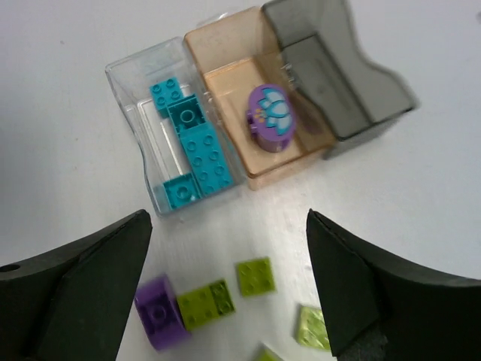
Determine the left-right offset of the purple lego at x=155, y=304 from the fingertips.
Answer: Approximately 0.071 meters to the left.
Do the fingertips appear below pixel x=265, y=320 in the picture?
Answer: No.
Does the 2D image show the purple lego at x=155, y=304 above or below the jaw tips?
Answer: The purple lego at x=155, y=304 appears below the jaw tips in the 2D image.
